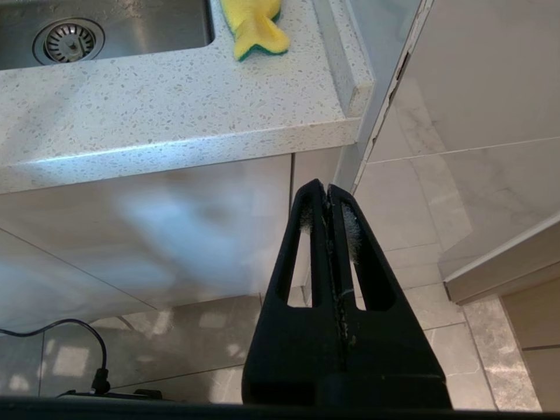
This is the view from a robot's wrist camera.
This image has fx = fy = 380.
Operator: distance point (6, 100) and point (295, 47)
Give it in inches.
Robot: The distance is about 10.2 in.
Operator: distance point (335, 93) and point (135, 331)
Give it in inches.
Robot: The distance is about 40.7 in.
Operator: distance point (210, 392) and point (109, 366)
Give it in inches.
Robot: The distance is about 12.0 in.
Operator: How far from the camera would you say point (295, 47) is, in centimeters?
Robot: 35.5 cm, roughly.
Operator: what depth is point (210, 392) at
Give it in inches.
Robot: Roughly 42.3 in.
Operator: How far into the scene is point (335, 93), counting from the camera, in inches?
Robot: Maybe 13.3 in.
